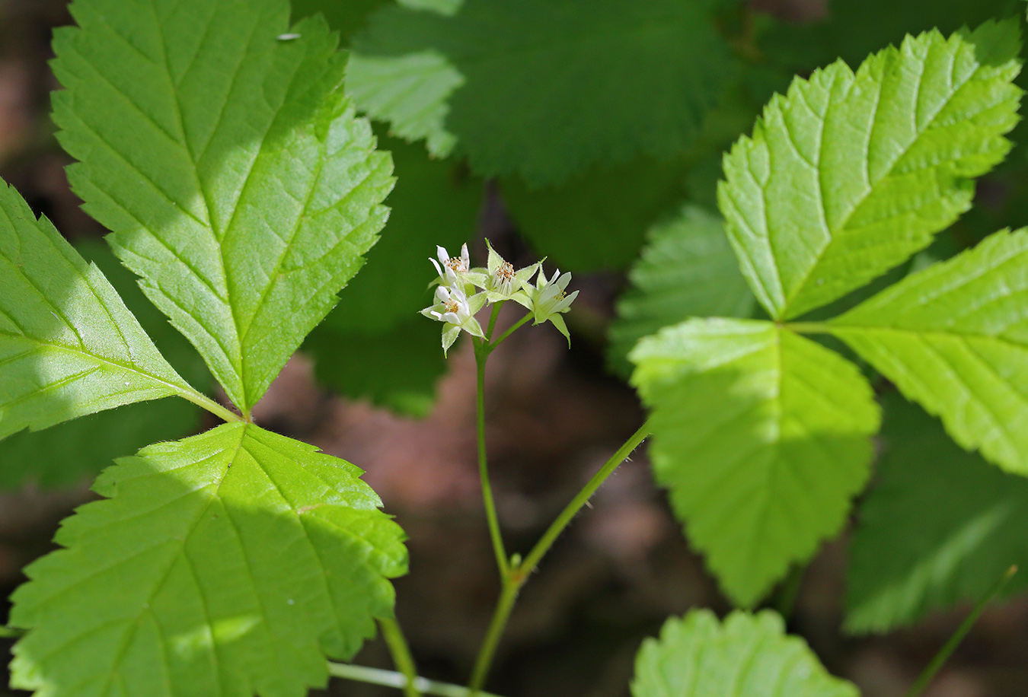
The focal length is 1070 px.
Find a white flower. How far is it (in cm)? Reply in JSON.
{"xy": [455, 310], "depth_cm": 18.7}
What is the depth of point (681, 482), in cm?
15.5
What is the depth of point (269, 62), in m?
0.20
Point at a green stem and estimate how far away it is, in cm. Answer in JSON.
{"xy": [483, 463], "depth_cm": 18.2}
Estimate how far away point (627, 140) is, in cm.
25.3
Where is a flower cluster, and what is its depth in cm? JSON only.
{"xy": [493, 290], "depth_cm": 18.8}
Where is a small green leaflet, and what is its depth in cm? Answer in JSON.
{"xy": [755, 443], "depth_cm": 15.9}
